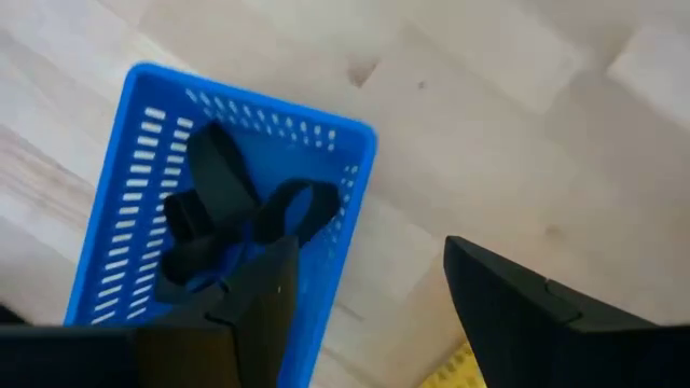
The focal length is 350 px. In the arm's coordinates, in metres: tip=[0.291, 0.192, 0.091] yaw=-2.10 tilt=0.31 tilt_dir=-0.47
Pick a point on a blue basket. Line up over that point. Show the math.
Blue basket: at (156, 116)
Going straight down, the gripper lands at: (364, 215)
Gap right in the image ≈ -0.103 m
Gap up in the image ≈ 0.053 m
Image right, in the arm's axes = (cos(yaw), sin(yaw)) = (cos(-2.10), sin(-2.10)) = (-0.505, -0.863)
Image up, in the arm's axes = (-sin(yaw), cos(yaw)) = (0.863, -0.505)
Move = gap right × image right + gap up × image up = -0.103 × (-0.505, -0.863) + 0.053 × (0.863, -0.505) = (0.098, 0.062) m
Goal = tip + move = (0.291, 0.192) + (0.098, 0.062) = (0.389, 0.254) m
Distance to move = √(0.098² + 0.062²) = 0.116 m
Already lined up (within 0.02 m)? 0.116 ≥ 0.02, so no
